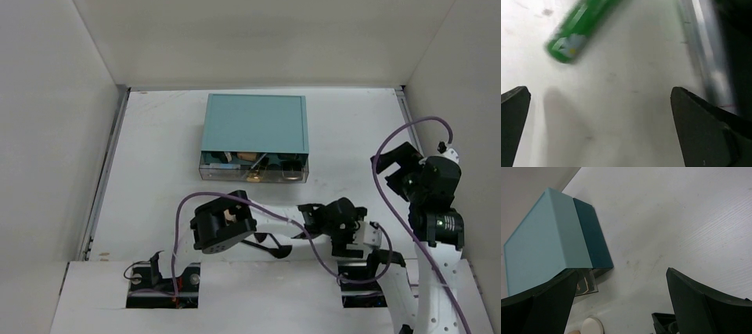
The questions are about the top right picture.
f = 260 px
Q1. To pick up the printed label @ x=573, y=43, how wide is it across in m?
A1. 0.012 m

